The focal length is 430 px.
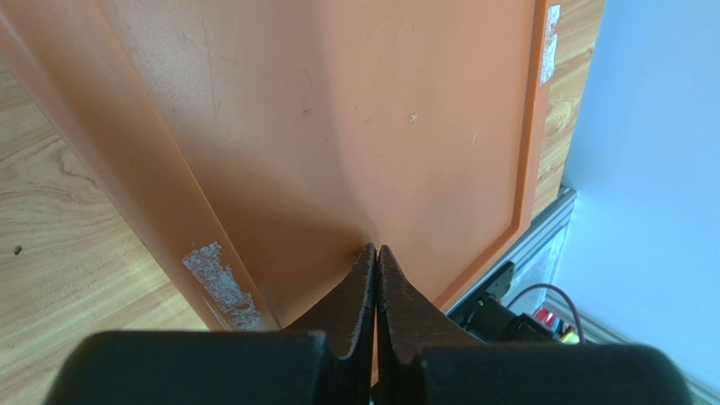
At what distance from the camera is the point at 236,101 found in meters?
0.09

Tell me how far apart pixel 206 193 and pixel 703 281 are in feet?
2.67

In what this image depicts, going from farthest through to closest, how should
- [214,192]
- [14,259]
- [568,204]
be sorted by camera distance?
1. [568,204]
2. [14,259]
3. [214,192]

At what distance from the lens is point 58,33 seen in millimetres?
64

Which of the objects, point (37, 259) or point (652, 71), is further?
point (652, 71)

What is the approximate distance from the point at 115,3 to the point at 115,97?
0.049 ft

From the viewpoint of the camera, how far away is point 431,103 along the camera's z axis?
138 millimetres

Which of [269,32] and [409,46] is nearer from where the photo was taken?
[269,32]

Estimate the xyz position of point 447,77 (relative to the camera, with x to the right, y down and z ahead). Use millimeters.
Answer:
(28, -41, 138)

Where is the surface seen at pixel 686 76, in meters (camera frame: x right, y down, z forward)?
(0.429, -0.165, 0.541)

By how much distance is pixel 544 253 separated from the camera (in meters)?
0.78

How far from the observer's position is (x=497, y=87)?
161 mm

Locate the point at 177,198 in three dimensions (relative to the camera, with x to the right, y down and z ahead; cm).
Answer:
(-3.7, -0.1, 9.0)

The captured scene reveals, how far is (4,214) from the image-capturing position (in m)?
0.20

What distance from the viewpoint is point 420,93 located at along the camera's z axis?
0.13 m

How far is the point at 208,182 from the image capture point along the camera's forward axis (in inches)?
3.77

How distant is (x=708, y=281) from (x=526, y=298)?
0.928 feet

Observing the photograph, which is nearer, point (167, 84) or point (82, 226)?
point (167, 84)

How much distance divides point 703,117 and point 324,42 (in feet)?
2.13

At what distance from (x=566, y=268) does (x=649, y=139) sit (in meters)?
0.33

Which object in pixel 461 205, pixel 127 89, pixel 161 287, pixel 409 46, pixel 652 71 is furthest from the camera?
pixel 652 71

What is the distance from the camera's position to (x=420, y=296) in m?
0.10

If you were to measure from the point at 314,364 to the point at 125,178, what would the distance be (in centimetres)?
6.3
